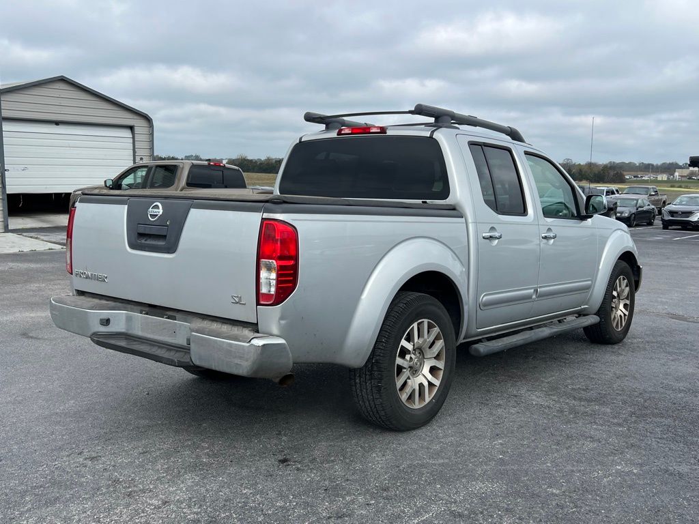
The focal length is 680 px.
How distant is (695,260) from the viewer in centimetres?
1588

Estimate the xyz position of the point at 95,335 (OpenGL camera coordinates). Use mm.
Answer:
(-1526, -442, -4070)

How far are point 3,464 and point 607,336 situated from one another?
206 inches

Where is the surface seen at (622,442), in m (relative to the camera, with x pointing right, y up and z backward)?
(1.63, -1.08, -4.04)

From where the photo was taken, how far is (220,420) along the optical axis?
4324mm

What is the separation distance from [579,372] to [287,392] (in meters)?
2.48

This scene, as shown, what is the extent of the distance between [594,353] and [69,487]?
476cm

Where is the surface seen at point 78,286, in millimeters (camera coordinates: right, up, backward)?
(-1794, -165, -4473)

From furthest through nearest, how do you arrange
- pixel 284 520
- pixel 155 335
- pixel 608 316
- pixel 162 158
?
1. pixel 162 158
2. pixel 608 316
3. pixel 155 335
4. pixel 284 520

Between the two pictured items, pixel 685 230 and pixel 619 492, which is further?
pixel 685 230

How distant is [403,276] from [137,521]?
1912 mm

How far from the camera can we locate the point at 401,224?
13.2 feet

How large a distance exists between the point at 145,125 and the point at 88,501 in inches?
962

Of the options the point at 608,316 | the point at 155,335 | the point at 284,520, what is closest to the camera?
the point at 284,520

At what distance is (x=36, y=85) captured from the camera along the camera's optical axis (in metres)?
22.8

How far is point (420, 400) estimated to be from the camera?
13.9 ft

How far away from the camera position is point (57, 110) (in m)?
23.7

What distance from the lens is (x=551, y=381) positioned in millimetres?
5348

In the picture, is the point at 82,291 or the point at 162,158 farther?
the point at 162,158

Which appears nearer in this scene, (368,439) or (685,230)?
(368,439)

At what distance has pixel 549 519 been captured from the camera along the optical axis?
3090 millimetres

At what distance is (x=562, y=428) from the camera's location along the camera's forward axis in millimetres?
4270

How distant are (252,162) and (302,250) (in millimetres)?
9870
